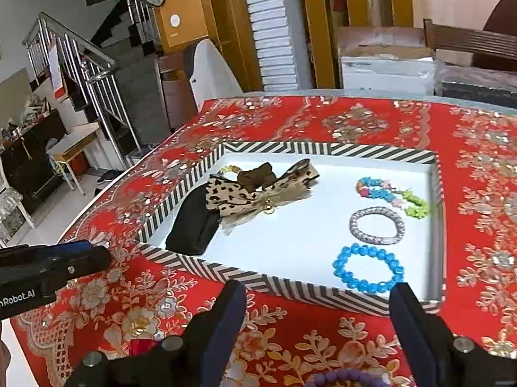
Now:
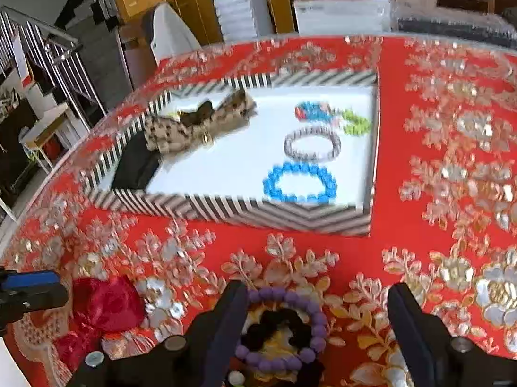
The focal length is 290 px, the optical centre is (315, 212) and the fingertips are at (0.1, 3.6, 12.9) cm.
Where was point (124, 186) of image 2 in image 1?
[187, 251]
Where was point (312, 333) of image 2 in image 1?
out of view
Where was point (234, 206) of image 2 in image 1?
[314, 292]
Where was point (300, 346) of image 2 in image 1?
out of view
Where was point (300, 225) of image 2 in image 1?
[373, 312]
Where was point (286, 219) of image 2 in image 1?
[362, 306]
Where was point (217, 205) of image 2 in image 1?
[296, 288]
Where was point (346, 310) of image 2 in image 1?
out of view
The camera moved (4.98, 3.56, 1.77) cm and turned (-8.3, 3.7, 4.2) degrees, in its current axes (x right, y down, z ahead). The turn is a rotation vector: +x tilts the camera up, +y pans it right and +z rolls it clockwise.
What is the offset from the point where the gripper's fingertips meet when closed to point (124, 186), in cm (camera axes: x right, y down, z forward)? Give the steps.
Match in image 1: (187, 251)
Lens distortion: too large to triangulate
Depth ≈ 27.1 cm
Right of the camera ≈ -21.2 cm
Down from the camera ≈ -2.8 cm
From the fingertips = (right, down, depth) - fingertips = (-21.2, -2.8, 27.1) - (0.1, 3.6, 12.9) = (-21.3, -6.4, 14.2) cm
Between the fingers? no
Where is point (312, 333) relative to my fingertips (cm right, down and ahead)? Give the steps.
Match in image 1: out of view, so can't triangulate
Depth ≈ 16.8 cm
Right of the camera ≈ -0.2 cm
Down from the camera ≈ 7.5 cm
From the fingertips = (right, down, depth) - fingertips = (-0.2, 7.5, 16.8) - (0.1, 3.6, 12.9) = (-0.3, 3.9, 3.9) cm
Between the fingers? no
